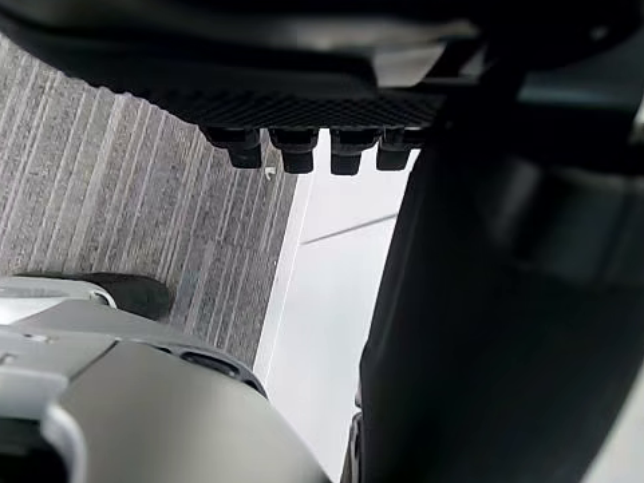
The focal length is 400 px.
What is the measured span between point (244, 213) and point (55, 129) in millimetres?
272

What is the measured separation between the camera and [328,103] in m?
0.066

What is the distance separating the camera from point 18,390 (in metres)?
0.054

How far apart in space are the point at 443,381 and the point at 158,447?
3.9cm

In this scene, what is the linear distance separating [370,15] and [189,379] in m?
0.063

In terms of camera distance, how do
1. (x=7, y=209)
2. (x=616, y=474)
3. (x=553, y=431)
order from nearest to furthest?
1. (x=553, y=431)
2. (x=616, y=474)
3. (x=7, y=209)

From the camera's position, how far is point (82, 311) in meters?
0.174

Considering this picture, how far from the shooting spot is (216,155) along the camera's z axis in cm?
59.5

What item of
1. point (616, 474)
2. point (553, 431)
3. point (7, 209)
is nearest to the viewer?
point (553, 431)

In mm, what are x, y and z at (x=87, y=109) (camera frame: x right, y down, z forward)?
(-322, -182, 538)

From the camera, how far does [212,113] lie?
0.253ft

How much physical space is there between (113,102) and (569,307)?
24.90 inches

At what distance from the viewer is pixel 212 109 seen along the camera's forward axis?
7.4 centimetres

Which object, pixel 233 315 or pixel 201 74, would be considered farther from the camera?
pixel 233 315

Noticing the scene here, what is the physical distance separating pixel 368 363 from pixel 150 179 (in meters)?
0.565

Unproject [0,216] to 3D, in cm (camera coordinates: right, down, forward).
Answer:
(-40.9, -3.3, 49.8)

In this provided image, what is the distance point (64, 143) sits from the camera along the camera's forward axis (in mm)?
526

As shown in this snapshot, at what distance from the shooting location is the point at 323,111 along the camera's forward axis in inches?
2.77

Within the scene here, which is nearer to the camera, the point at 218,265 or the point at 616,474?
the point at 616,474

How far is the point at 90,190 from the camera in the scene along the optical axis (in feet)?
1.751

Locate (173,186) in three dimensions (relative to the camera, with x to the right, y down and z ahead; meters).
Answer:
(-0.216, -0.080, 0.571)

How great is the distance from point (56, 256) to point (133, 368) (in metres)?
0.550

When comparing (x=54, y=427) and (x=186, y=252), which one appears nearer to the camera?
(x=54, y=427)
